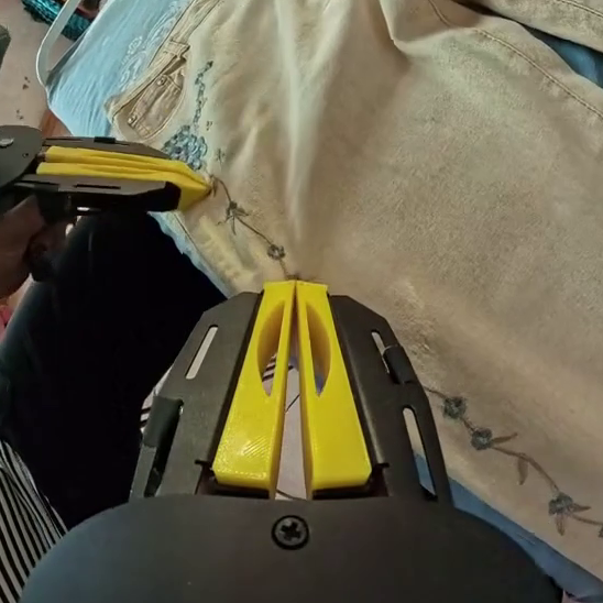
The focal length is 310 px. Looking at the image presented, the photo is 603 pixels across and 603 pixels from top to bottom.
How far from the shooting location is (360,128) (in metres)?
0.160

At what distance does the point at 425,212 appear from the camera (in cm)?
14.8

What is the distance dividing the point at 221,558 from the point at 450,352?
0.133 meters

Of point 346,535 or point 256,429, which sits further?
point 256,429

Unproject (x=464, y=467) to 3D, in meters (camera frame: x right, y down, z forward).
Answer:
(0.086, 0.087, 0.136)

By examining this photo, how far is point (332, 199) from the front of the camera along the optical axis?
16.8 centimetres

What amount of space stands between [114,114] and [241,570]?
1.345 feet

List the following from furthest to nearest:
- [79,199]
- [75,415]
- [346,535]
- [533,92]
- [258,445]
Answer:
[75,415]
[79,199]
[533,92]
[258,445]
[346,535]

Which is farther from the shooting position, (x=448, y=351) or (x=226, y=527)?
(x=448, y=351)

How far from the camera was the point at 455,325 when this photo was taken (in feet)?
0.455

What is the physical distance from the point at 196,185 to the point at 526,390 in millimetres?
232

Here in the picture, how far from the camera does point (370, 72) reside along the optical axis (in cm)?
15.6

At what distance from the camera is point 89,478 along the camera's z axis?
0.219 meters

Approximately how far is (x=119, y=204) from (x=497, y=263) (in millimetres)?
216

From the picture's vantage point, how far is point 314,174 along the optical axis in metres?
0.170

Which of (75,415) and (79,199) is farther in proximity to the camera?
(75,415)

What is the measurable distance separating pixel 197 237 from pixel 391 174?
0.140m

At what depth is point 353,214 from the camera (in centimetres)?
16.4

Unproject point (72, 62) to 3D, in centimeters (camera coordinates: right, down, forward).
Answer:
(-52.0, -54.1, 44.9)

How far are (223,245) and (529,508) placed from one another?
24.7cm

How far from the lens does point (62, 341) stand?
238 millimetres

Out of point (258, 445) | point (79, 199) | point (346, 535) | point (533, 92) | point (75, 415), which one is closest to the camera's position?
point (346, 535)

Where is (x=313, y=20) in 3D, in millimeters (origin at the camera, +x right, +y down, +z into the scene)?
(10, -213, 176)
